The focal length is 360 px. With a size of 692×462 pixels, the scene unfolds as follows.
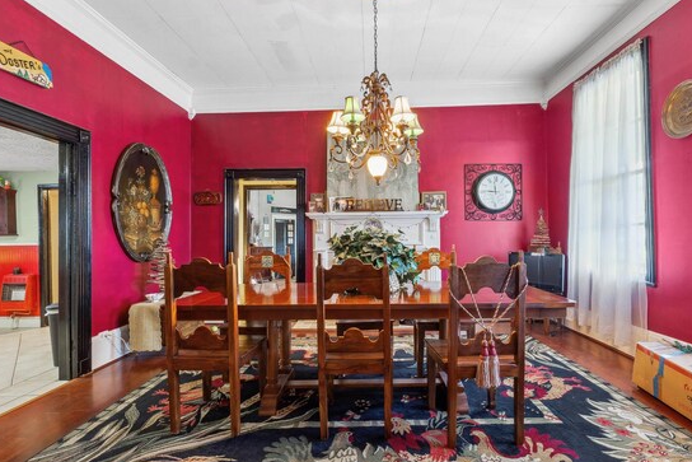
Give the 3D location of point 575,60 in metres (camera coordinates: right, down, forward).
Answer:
(2.71, -2.01, 4.09)

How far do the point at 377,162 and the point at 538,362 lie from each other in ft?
7.55

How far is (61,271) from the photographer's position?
322 cm

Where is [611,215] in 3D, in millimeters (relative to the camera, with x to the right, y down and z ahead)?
(2628, -151, 3363)

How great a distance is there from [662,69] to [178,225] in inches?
217

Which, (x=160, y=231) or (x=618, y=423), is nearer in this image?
(x=618, y=423)

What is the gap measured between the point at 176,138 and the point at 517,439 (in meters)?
5.02

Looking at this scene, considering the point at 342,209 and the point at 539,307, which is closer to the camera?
the point at 539,307

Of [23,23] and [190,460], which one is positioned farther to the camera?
[23,23]

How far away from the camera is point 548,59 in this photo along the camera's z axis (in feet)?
13.6

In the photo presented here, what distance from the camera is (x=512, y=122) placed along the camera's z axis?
4.89 metres

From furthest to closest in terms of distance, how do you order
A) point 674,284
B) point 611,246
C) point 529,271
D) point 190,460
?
point 529,271
point 611,246
point 674,284
point 190,460

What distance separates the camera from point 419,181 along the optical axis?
5.00 meters

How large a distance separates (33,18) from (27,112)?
29.9 inches

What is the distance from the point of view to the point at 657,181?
296 centimetres

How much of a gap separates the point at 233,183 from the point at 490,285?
4311 mm

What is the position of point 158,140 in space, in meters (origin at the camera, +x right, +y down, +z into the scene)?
(-2.27, -1.10, 4.55)

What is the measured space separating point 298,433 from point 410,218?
3.31 m

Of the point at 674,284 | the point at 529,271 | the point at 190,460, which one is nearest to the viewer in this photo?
the point at 190,460

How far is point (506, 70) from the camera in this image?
14.7ft

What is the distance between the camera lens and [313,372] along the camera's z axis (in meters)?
3.06

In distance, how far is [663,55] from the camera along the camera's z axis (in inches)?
115

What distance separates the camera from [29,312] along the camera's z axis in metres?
5.63
